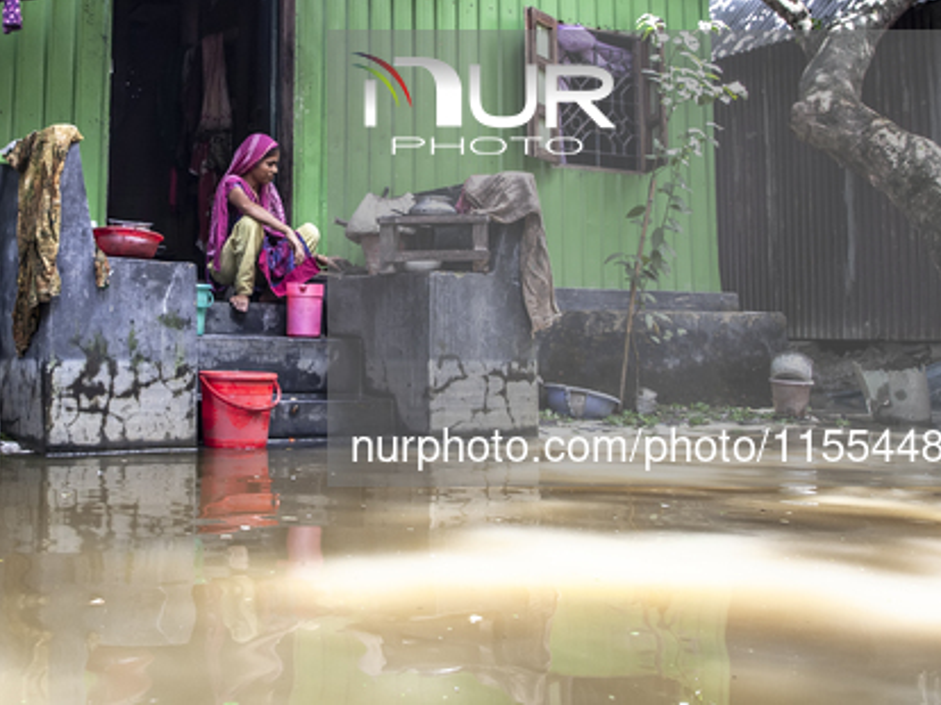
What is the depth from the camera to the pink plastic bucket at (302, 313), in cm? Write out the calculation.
Edges: (304, 283), (304, 337)
True size across the view ≈ 32.7 cm
Size in pixels = 337 - 283 = 54 px
Focal length ≈ 990 px
Depth = focal length × true size / size in pixels = 990 × 32.7 / 54 = 599.5 cm
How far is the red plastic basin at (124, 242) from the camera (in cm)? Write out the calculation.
Edges: (93, 235), (163, 240)
True size across the view ≈ 36.6 cm
Size in pixels = √((163 - 93)² + (240 - 235)²) = 70 px
Depth = focal length × true size / size in pixels = 990 × 36.6 / 70 = 517.6 cm
